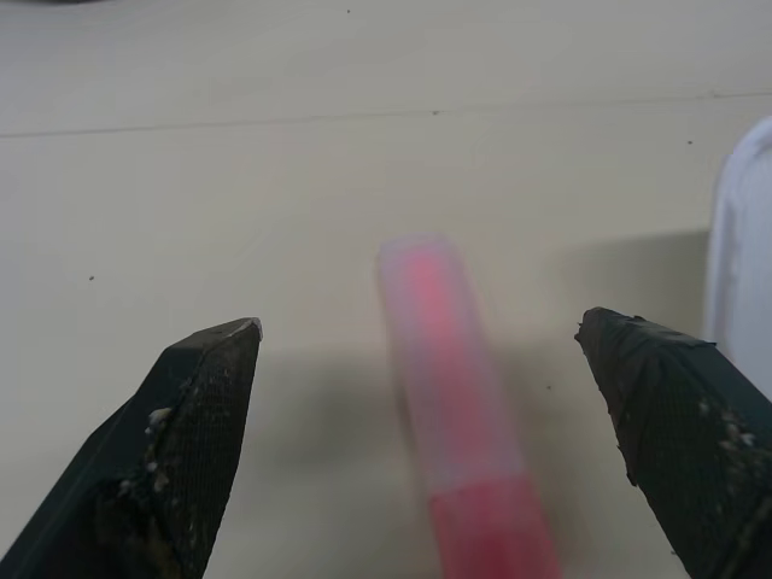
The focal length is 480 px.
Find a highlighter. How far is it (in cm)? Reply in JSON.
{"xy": [463, 481], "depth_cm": 11.8}
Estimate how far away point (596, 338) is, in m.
0.096
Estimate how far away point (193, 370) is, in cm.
7.0
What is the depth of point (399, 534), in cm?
11.8
